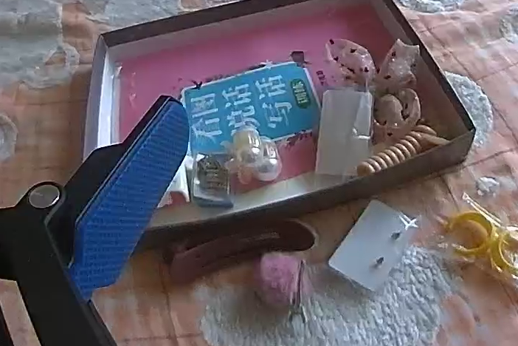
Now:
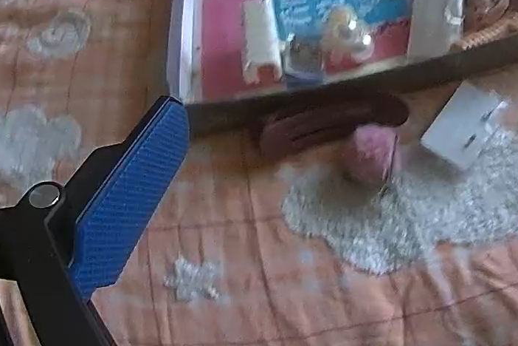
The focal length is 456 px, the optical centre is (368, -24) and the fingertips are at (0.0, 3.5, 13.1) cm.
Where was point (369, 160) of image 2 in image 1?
[274, 289]
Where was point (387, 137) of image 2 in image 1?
[292, 266]
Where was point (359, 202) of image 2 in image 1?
[271, 322]
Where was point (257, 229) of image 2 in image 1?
[179, 344]
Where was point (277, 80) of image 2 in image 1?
[187, 203]
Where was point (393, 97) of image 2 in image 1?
[297, 224]
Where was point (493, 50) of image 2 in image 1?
[401, 169]
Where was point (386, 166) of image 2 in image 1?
[292, 293]
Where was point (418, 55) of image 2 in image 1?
[325, 175]
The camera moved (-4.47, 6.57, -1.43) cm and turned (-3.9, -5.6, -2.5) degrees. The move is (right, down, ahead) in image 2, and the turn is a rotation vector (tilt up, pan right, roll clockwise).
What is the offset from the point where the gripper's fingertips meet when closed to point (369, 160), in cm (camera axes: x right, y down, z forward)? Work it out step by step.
Same point in image 1: (274, 289)
Lens distortion: too large to triangulate
Depth ≈ 26.9 cm
Right of the camera ≈ 0.0 cm
Down from the camera ≈ 11.5 cm
Offset = (right, down, depth) - fingertips = (0.0, 11.5, 26.9) - (0.0, 3.5, 13.1) = (0.0, 8.0, 13.8) cm
Would closing now pinch that exact spot? no
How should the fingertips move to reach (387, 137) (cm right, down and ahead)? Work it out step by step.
Same point in image 1: (292, 266)
Lens distortion: too large to triangulate
Depth ≈ 28.1 cm
Right of the camera ≈ 1.2 cm
Down from the camera ≈ 10.4 cm
Offset = (right, down, depth) - fingertips = (1.2, 10.4, 28.1) - (0.0, 3.5, 13.1) = (1.2, 6.9, 15.0) cm
Would closing now pinch that exact spot? no
